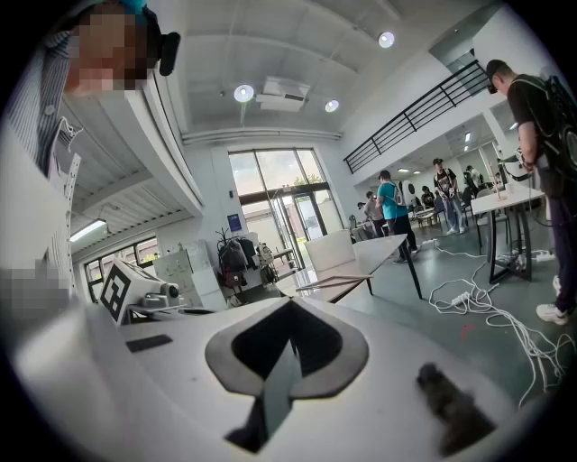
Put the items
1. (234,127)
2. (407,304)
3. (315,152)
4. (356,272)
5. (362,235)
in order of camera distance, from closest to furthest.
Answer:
1. (356,272)
2. (407,304)
3. (362,235)
4. (234,127)
5. (315,152)

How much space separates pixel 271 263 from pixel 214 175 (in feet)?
10.148

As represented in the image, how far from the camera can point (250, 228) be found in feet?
12.974

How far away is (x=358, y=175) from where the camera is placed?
5208mm

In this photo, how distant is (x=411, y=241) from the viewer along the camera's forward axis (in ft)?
6.937

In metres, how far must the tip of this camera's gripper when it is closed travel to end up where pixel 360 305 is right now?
1.809

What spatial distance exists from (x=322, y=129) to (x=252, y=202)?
4.767 metres

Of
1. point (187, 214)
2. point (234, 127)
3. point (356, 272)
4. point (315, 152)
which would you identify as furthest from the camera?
point (315, 152)

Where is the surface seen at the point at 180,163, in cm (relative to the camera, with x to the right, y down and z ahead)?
(-177.3, -106.5, 166.7)

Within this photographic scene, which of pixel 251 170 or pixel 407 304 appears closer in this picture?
pixel 407 304

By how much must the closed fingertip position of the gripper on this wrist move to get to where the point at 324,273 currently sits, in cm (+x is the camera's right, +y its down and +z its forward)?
(23.6, 26.0, 85.1)

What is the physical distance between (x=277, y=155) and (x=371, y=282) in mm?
5089

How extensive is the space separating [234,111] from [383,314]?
20.470 feet

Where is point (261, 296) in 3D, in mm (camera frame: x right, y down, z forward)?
(-720, 1481, 2869)

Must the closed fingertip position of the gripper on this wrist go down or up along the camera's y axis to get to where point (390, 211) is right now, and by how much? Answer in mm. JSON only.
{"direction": "up", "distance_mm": 400}

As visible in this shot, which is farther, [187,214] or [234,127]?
[234,127]

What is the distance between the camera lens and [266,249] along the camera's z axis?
3483 mm

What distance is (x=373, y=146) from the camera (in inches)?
165.75

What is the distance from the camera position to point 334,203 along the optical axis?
5.358 meters

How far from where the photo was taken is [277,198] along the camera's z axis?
406.8 centimetres

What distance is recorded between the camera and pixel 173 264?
2.440 metres

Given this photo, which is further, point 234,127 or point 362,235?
point 234,127

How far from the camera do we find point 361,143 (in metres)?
4.681

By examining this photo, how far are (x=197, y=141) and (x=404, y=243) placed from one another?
5.404 meters

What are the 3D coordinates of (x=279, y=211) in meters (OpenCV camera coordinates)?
(-0.426, -0.602, 4.177)

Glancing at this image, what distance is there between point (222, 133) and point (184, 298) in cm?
469.7

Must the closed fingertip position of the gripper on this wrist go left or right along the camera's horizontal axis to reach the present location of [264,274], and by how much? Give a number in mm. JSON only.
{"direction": "left", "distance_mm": 732}
